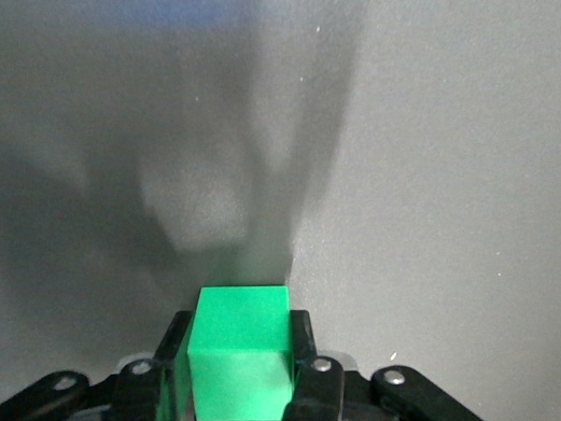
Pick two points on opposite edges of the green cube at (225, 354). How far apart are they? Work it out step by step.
Real size ≈ 3.3 cm
Endpoints: (189, 355), (291, 353)
Size in the image = sqrt((291 - 189)^2 + (355 - 353)^2) = 102 px
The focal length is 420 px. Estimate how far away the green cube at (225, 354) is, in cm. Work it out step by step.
Depth = focal length * real size / size in the image = 420 * 3.3 / 102 = 13.6 cm
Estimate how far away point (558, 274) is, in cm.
18.9
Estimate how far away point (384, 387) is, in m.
0.106
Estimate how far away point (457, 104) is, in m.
0.145
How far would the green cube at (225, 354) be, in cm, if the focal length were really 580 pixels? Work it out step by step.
Depth = focal length * real size / size in the image = 580 * 3.3 / 102 = 18.8 cm
